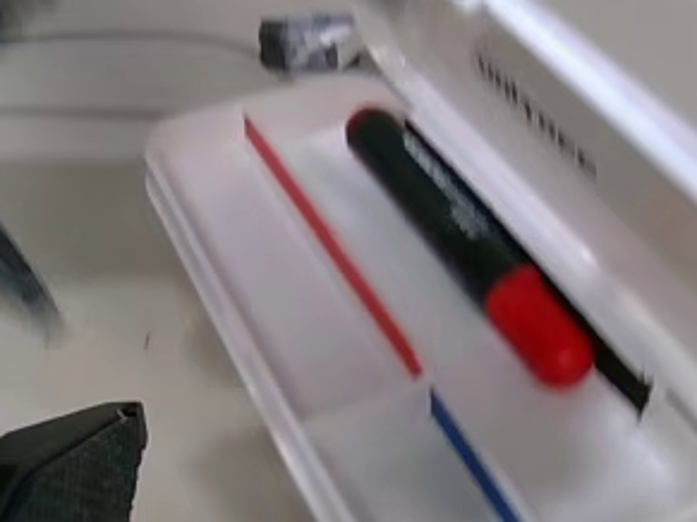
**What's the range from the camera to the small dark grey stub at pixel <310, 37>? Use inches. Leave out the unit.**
13.8

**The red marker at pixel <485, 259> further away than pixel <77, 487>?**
yes

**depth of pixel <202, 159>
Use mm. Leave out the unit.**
314

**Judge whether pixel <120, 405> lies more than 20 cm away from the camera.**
no

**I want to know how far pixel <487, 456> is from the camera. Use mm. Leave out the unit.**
224

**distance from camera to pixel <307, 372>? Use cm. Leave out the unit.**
24.7

